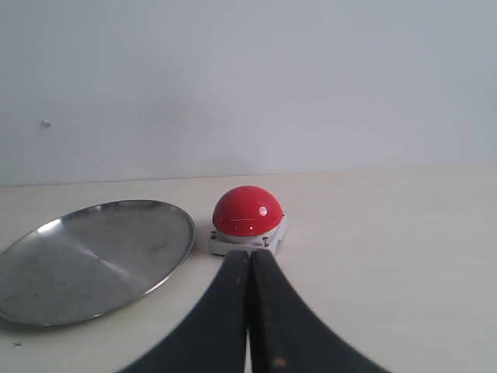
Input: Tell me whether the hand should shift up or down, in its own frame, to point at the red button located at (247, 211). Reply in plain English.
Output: For pointing at the red button located at (247, 211), the required vertical shift in the gripper's frame is down.
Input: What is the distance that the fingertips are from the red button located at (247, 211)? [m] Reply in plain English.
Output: Distance from the claw tips to the red button located at (247, 211) is estimated at 0.345 m.
